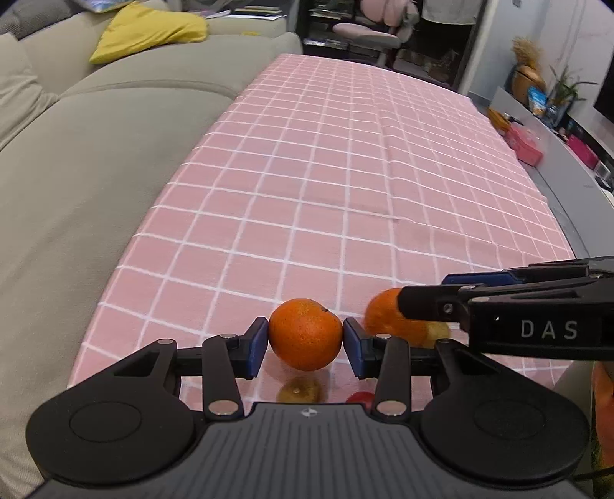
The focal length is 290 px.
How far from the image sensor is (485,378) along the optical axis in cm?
6.5

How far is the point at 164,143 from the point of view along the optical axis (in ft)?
1.171

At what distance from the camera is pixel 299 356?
0.134 m

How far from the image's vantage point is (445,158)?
1.330 ft

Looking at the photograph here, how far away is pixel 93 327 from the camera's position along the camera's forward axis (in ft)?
0.590

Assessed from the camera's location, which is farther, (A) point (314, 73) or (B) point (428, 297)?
(A) point (314, 73)

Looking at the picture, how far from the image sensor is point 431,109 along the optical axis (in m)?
0.554

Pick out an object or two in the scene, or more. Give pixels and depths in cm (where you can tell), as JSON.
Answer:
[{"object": "yellow cushion", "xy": [150, 32]}, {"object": "beige sofa", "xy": [96, 172], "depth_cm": 28.8}, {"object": "worktop", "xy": [345, 172], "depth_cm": 33.4}, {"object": "red fruit", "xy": [360, 397]}]

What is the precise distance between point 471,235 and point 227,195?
0.279m

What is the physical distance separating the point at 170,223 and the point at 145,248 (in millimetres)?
36

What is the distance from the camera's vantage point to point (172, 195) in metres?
0.278

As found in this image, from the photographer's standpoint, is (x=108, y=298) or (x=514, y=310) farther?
(x=108, y=298)

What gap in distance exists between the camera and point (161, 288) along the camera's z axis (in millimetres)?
211

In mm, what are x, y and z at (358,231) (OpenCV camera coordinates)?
(48, -25, 276)

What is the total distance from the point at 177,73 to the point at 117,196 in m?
0.461

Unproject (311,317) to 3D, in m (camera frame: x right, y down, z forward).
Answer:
(0.001, 0.030, 0.139)

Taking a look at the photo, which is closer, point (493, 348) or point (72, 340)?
point (493, 348)

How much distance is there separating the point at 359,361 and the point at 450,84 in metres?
3.248
